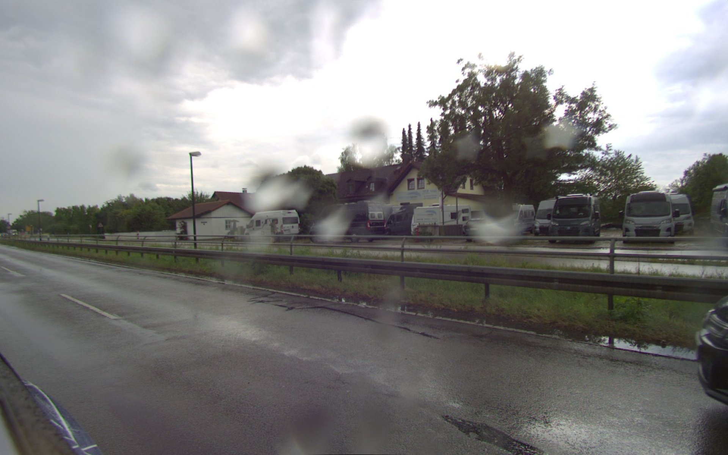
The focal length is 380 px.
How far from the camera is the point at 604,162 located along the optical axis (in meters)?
19.1

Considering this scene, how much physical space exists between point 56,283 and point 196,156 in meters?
10.2

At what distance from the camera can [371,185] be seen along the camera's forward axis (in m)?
42.8

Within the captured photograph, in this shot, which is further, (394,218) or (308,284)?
(394,218)

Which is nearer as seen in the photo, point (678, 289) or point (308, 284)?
point (678, 289)

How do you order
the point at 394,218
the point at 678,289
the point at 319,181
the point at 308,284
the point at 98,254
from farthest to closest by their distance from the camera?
1. the point at 319,181
2. the point at 394,218
3. the point at 98,254
4. the point at 308,284
5. the point at 678,289

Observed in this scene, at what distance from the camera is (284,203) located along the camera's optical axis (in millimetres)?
35372

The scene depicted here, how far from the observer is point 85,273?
45.6ft

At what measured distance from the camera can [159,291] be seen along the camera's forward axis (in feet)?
31.4

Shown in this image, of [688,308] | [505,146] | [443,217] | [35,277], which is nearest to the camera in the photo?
[688,308]

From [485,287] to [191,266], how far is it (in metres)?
10.9

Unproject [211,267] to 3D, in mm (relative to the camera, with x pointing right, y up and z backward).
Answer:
(-5307, -1456, -13666)

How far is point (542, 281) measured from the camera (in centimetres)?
626

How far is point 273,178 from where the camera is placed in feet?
126

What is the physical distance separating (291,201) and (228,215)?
1594cm

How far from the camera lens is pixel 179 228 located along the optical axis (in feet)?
157

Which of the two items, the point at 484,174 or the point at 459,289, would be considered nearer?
the point at 459,289

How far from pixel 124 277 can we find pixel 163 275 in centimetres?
127

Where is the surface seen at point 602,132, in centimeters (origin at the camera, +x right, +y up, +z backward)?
(1367, 512, -2116)

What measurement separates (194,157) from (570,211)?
20581 millimetres

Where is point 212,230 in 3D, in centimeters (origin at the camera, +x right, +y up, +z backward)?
(-1776, -49, -4622)

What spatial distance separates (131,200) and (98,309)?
75313 millimetres

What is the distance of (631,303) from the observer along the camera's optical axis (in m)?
6.66
